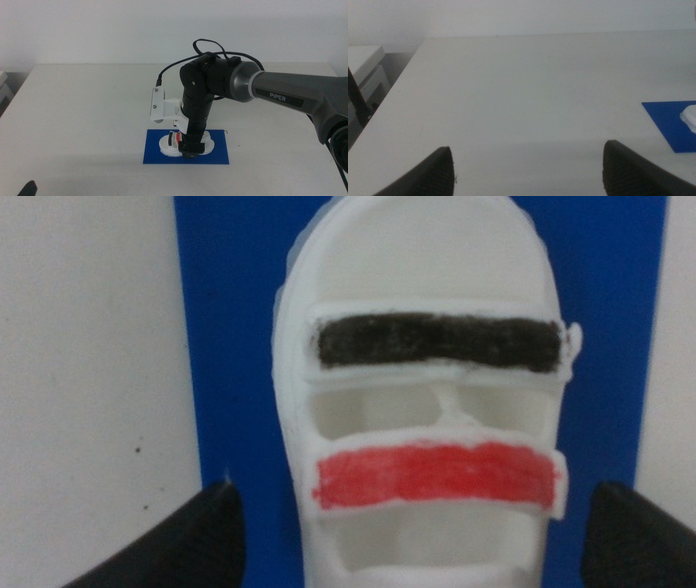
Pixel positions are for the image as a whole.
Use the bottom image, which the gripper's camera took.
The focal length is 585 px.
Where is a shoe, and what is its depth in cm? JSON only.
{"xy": [424, 414], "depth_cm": 10.6}
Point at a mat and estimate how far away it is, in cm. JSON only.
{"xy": [231, 288], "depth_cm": 12.5}
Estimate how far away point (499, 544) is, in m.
0.107
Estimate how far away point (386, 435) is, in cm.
10.0
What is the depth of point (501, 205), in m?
0.113
